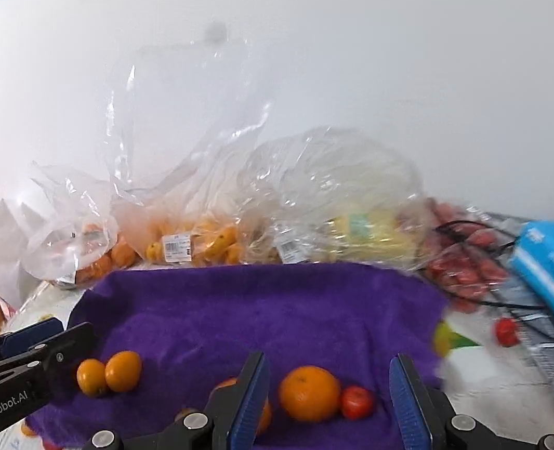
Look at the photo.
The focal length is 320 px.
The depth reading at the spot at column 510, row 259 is 0.297 metres.
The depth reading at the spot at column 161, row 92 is 0.330 metres.
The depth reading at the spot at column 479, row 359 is 0.213 metres.
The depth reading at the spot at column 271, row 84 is 0.435 metres.
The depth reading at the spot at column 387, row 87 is 0.406 metres.
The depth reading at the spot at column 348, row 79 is 0.412 metres.
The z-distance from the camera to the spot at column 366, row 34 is 0.380 metres.
